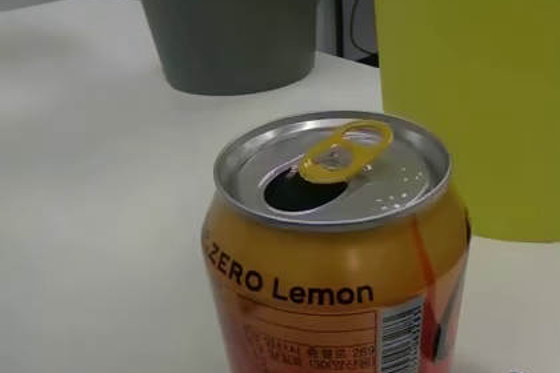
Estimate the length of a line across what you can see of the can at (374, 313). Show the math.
True span: about 6.1 cm
Endpoints: (226, 349), (461, 293)
Span in pixels = sqrt((461 - 226)^2 + (349 - 293)^2) = 242 px
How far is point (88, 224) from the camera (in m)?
0.337
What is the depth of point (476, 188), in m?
0.287
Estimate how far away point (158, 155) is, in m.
0.418
